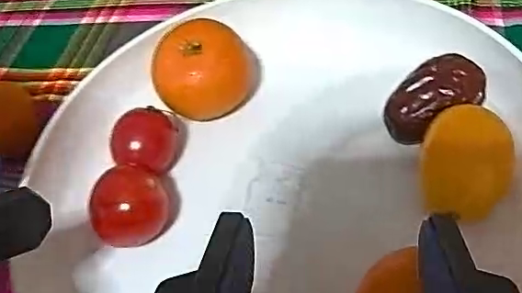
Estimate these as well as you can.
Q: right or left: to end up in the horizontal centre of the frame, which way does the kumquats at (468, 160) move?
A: left
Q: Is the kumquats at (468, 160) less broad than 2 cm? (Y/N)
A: N
